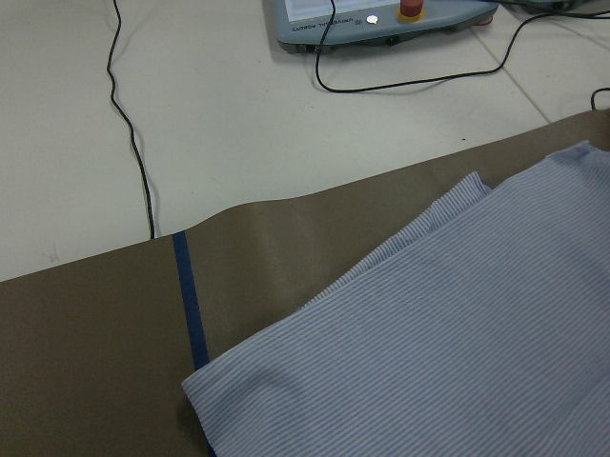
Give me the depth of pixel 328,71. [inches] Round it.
That's 23 inches.
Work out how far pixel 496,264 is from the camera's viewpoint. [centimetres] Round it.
I'd say 30 centimetres.
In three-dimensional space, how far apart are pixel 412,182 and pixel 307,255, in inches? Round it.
I'd say 4 inches.
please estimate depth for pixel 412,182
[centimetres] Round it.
35 centimetres from the camera.
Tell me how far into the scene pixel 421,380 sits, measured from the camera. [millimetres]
I'd say 256 millimetres.
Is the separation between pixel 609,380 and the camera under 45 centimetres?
yes
